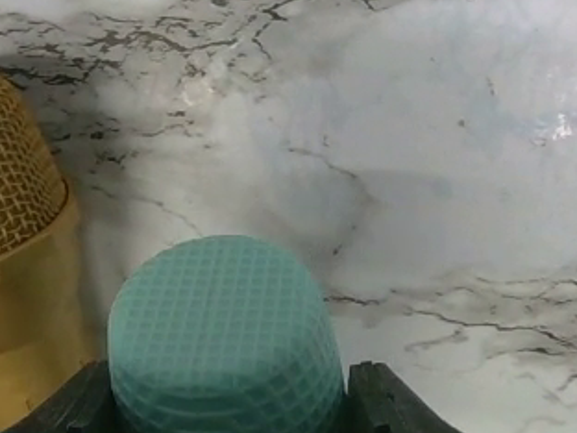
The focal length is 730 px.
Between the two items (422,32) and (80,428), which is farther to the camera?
(422,32)

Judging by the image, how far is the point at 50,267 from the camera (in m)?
0.15

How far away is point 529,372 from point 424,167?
62 mm

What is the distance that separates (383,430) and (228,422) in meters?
0.03

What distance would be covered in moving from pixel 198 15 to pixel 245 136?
2.7 cm

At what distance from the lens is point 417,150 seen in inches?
6.26

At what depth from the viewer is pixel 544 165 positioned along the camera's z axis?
15.5cm

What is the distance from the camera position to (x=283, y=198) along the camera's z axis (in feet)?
0.56

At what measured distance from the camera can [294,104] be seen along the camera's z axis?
159mm

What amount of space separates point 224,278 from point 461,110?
61 millimetres

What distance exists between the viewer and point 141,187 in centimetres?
17.6

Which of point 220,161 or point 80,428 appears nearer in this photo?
point 80,428

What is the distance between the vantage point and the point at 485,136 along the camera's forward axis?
0.507 ft

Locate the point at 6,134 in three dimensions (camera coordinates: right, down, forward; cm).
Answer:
(-5.5, -1.6, 14.3)

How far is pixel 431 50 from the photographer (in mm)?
149

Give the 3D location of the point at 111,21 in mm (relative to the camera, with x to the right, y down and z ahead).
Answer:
(-38, -41, 158)

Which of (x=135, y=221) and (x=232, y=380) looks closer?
(x=232, y=380)
